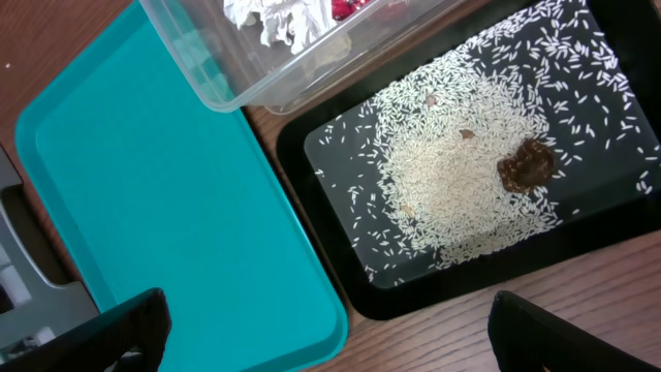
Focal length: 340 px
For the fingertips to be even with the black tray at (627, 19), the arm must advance 8in.
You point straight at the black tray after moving 8in right and 3in up.
